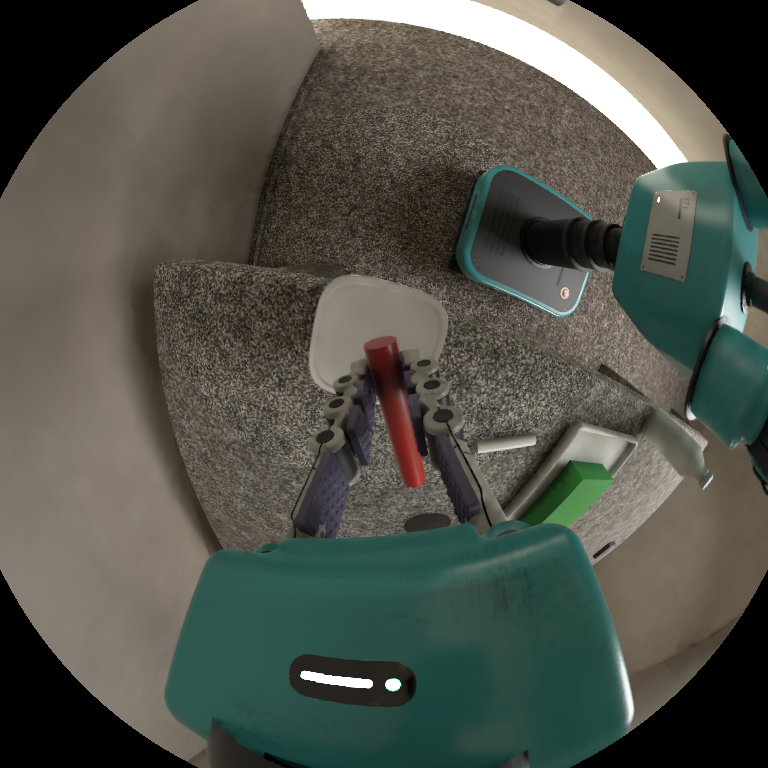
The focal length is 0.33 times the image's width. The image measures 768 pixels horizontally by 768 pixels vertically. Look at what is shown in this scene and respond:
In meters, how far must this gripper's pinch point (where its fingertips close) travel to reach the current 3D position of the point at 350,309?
0.089

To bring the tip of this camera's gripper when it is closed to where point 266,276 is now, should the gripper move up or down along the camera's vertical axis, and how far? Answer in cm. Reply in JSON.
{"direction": "up", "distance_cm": 12.6}

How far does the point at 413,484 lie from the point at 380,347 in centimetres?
11.5

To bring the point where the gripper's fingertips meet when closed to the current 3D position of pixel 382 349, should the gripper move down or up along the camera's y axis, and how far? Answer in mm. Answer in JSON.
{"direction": "up", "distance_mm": 18}

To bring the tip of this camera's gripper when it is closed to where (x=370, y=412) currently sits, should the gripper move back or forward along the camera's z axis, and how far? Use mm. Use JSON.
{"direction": "back", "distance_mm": 18}

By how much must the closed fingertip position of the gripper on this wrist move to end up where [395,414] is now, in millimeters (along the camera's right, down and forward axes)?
(4, 19, 9)

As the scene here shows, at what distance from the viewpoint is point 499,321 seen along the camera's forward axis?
109.0 centimetres

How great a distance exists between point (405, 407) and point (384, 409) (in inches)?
0.52

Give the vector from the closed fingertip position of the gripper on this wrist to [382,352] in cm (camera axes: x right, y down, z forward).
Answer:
(-0.4, -1.7, -1.0)

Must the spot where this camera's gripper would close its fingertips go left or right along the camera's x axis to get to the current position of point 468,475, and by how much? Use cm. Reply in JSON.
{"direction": "right", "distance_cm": 2.1}

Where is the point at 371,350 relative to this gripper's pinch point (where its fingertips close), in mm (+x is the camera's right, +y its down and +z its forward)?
(-10, -18, -9)

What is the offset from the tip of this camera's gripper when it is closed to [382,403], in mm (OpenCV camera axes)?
(-4, 12, 9)

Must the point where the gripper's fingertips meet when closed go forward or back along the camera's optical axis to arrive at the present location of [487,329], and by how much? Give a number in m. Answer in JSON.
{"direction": "forward", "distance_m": 0.151}

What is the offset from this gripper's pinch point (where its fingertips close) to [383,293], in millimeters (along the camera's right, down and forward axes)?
(-3, -73, 50)

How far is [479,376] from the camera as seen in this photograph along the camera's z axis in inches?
12.44

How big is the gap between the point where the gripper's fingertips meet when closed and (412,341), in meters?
0.082

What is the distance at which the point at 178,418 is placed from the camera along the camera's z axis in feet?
1.187

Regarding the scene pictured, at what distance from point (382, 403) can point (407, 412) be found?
1.7 cm

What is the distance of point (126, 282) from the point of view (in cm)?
36.1

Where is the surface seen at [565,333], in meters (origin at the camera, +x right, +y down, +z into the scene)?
(0.954, -0.265, 1.099)
